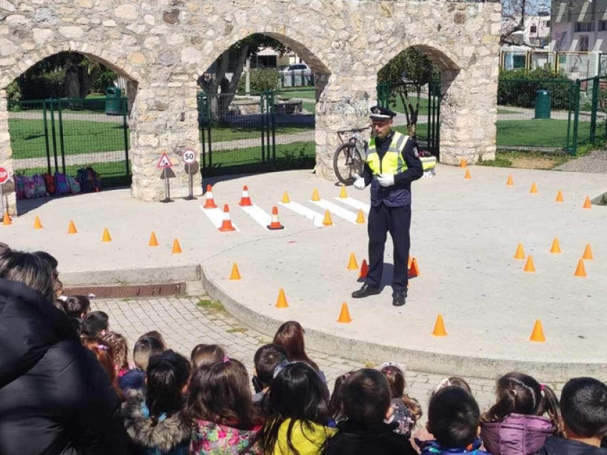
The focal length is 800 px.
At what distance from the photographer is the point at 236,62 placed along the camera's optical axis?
2863 centimetres

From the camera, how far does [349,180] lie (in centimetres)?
1531

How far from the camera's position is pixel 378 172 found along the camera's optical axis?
26.0 ft

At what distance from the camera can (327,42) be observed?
14850 mm

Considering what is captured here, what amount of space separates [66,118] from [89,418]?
27.6 metres

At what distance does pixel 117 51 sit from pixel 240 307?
6230 millimetres

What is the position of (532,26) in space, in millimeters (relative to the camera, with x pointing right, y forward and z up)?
(18552, 65342, 16242)

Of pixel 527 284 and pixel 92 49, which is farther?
pixel 92 49

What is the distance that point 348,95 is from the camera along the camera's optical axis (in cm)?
1533

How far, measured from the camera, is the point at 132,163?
1386 centimetres

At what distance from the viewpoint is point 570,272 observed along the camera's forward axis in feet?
30.0

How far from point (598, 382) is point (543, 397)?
47cm

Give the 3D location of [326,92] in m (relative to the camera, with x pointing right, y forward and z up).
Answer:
(0.44, 15.28, 2.58)

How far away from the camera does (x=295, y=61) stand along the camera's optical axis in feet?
232

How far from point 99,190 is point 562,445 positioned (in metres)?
12.4

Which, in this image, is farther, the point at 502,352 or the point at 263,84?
the point at 263,84

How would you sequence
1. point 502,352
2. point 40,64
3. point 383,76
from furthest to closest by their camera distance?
1. point 40,64
2. point 383,76
3. point 502,352

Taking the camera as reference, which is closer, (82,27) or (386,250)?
(386,250)

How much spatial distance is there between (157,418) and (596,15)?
5178 centimetres

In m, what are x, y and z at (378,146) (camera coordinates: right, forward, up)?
(0.74, 7.95, 0.80)

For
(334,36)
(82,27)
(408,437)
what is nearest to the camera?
(408,437)

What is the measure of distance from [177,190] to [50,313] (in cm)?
1074

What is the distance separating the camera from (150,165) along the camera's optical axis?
13551 millimetres
